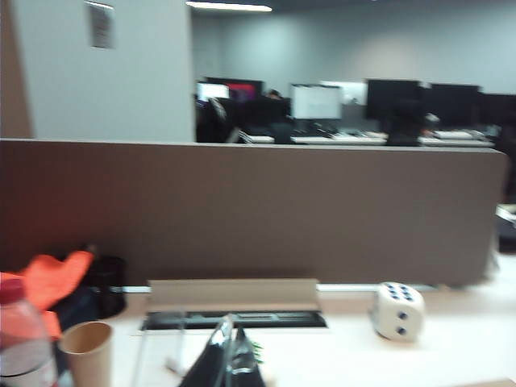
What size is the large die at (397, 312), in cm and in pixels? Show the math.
Physical span ≈ 10.9 cm
Edge pixels: (391, 338), (405, 284)
Apparent span = √((405 − 391)² + (338 − 284)²) = 56 px
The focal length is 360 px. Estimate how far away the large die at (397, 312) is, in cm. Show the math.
Distance = focal length × physical span ÷ apparent span = 360 × 10.9 ÷ 56 = 70.1 cm
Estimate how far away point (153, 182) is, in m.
0.765
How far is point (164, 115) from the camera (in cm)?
138.0
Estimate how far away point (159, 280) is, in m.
0.811
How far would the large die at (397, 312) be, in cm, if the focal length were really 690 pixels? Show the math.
Distance = focal length × physical span ÷ apparent span = 690 × 10.9 ÷ 56 = 134.3 cm
